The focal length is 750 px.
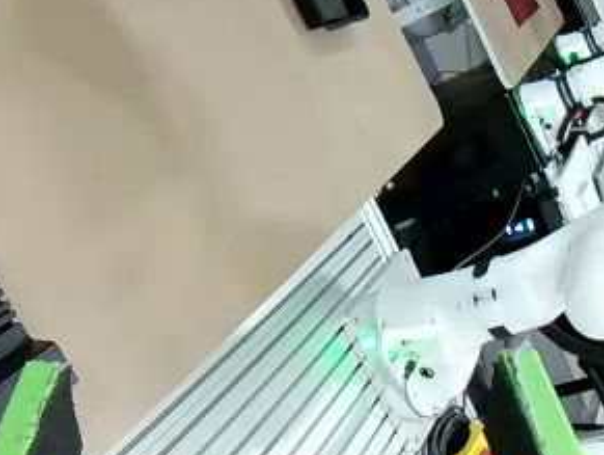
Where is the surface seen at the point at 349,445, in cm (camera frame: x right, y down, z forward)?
(6.4, 29.0, 97.3)

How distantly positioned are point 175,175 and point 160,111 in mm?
60

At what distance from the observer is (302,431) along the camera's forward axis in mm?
913

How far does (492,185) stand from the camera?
7.299 feet

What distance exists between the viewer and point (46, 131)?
1.789ft

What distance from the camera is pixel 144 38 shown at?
662mm

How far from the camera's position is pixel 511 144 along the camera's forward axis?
6.833ft

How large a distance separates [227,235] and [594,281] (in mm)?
477

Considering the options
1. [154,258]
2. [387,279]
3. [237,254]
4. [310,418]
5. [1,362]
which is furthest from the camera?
[387,279]

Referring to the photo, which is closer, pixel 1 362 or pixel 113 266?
pixel 1 362

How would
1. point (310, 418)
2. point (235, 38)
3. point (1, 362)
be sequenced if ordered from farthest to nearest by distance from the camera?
1. point (310, 418)
2. point (235, 38)
3. point (1, 362)

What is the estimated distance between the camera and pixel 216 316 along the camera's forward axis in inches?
25.03

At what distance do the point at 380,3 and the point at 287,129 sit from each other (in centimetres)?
40.9

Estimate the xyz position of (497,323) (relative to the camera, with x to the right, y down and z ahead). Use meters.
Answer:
(0.270, 0.135, 1.019)

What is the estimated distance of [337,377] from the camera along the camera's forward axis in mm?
998

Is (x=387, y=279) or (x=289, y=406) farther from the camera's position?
(x=387, y=279)

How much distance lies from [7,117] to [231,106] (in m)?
0.267

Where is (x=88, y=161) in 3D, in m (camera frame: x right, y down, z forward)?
(-0.167, -0.050, 0.570)

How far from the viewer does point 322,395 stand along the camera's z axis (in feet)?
3.159

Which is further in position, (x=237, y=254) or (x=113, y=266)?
(x=237, y=254)

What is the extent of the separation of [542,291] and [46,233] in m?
0.684

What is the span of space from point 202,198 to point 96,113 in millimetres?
126

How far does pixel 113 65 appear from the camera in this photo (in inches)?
24.48
